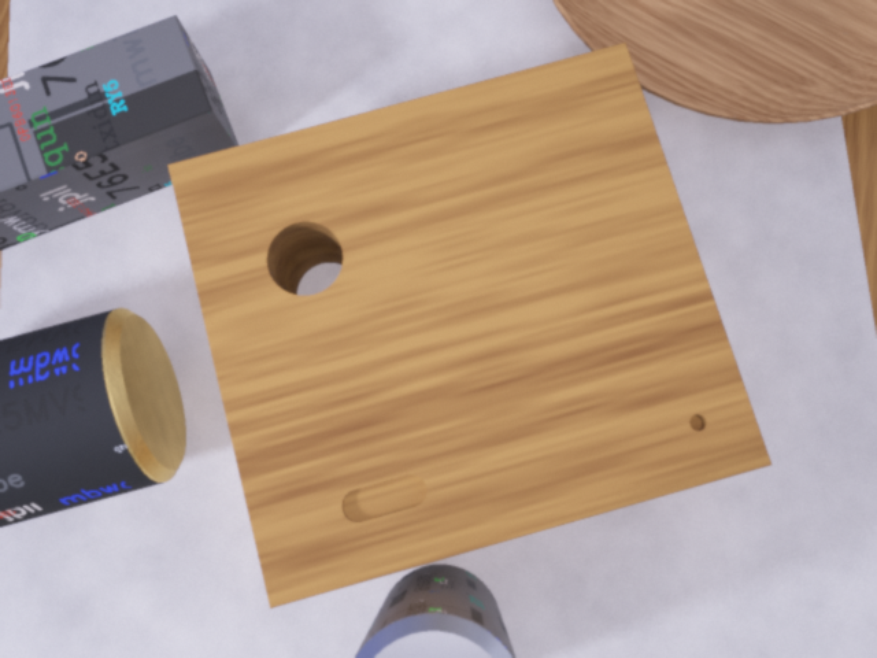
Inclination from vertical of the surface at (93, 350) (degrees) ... 66°
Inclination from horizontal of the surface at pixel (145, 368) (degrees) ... 90°
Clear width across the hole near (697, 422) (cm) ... 0.6 centimetres
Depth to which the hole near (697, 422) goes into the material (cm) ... 0.6 centimetres
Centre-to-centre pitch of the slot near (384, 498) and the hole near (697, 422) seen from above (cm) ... 12.0 centimetres
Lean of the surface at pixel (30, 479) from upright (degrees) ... 47°
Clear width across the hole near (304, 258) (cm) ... 3.0 centimetres
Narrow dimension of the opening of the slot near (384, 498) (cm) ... 1.2 centimetres
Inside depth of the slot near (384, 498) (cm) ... 0.3 centimetres
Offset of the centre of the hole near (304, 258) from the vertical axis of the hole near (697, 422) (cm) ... 16.2 centimetres
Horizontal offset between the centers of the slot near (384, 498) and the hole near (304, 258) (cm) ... 9.7 centimetres
